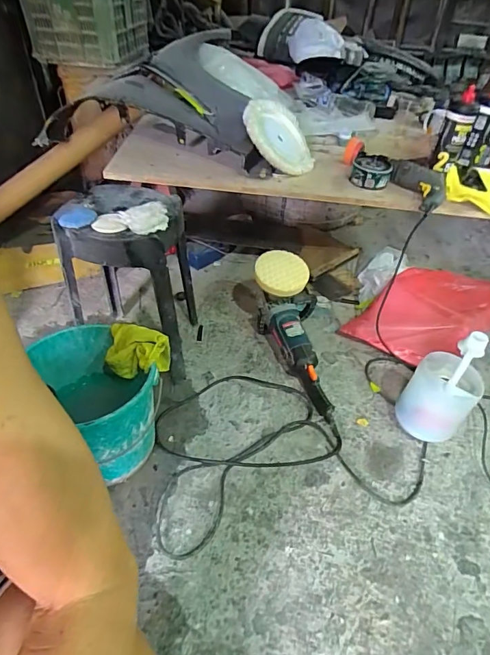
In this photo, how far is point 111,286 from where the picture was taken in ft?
4.088

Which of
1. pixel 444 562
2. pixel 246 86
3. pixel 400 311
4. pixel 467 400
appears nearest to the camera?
pixel 444 562

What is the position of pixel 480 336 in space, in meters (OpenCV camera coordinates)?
(0.489, 0.018, 0.822)

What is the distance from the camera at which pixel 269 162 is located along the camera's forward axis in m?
1.167

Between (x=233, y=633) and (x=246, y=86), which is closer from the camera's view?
(x=233, y=633)

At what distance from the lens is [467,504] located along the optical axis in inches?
34.19

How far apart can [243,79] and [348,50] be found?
3.167ft

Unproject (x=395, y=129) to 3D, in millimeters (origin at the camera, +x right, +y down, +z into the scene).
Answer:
(608, -797, 1635)

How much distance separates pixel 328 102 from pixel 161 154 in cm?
80.2

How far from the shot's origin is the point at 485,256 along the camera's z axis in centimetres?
168.6

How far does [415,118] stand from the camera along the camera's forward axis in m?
1.634

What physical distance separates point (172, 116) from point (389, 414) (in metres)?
1.035

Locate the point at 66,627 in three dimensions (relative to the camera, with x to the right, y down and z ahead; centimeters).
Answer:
(-11.2, 18.9, 25.0)

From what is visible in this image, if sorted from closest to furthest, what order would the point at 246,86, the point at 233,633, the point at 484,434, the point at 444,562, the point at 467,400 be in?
the point at 233,633 → the point at 444,562 → the point at 467,400 → the point at 484,434 → the point at 246,86

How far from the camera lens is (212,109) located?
122.4cm

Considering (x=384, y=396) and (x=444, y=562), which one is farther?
(x=384, y=396)

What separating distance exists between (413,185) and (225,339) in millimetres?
724

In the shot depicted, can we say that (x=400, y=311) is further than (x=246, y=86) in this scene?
No

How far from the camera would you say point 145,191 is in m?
0.994

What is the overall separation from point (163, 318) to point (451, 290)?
896 millimetres

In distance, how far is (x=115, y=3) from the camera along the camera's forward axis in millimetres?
1534

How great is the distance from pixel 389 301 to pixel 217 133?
0.725 m

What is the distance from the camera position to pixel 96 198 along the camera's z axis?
0.960 meters
